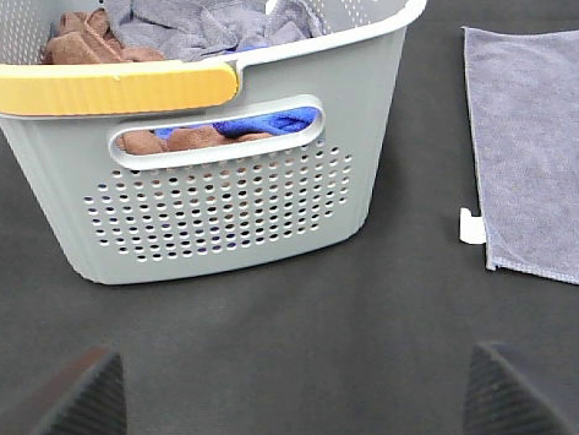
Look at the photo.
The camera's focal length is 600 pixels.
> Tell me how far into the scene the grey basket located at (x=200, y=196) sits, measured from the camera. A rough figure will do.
38 cm
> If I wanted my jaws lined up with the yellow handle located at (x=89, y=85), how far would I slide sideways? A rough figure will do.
left 10 cm
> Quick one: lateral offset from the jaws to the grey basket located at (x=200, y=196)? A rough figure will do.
left 5 cm
